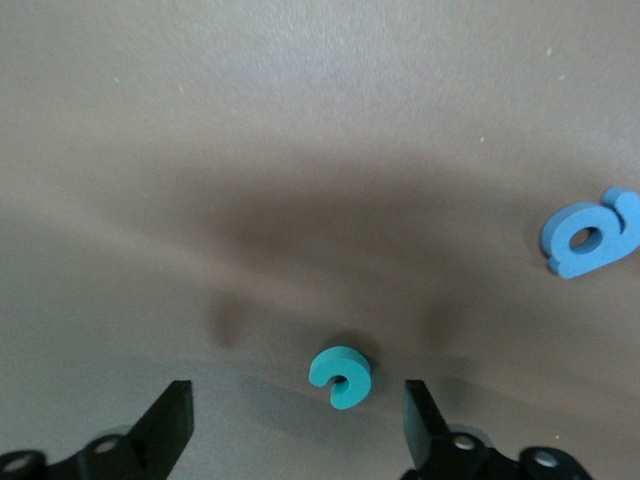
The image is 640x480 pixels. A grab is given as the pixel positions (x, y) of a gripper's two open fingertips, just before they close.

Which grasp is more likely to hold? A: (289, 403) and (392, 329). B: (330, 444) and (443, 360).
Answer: A

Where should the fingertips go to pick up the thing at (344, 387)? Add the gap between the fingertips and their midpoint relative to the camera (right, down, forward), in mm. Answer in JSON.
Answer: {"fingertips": [[284, 373], [397, 369]], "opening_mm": 46, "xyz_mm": [7, 52, 158]}

